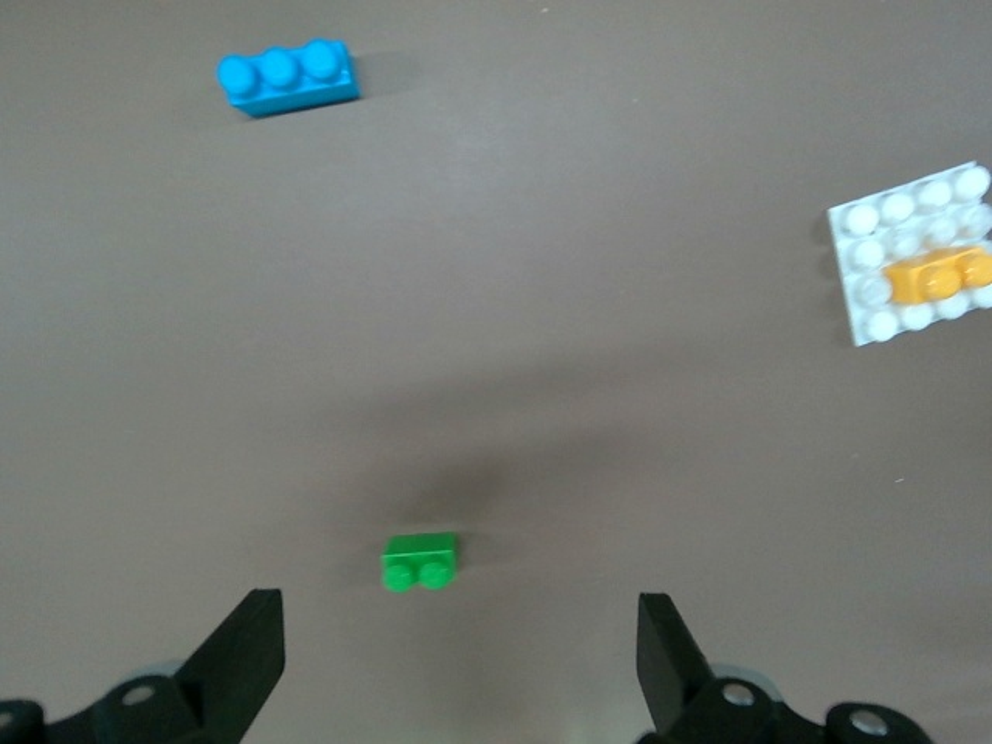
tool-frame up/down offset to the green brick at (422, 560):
13.2cm down
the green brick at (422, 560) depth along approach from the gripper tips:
36.1cm
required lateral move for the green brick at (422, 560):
left
